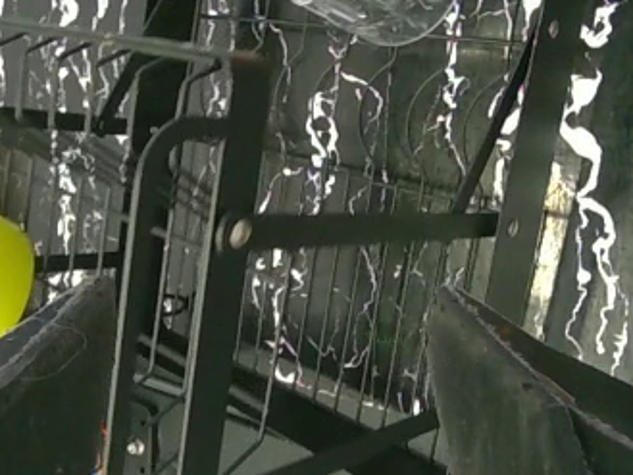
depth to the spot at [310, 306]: 52 cm
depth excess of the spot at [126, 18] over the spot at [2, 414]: 53 cm
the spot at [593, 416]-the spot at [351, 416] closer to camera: the spot at [593, 416]
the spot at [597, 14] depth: 39 cm
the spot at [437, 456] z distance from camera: 45 cm
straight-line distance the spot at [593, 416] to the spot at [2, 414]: 7 cm
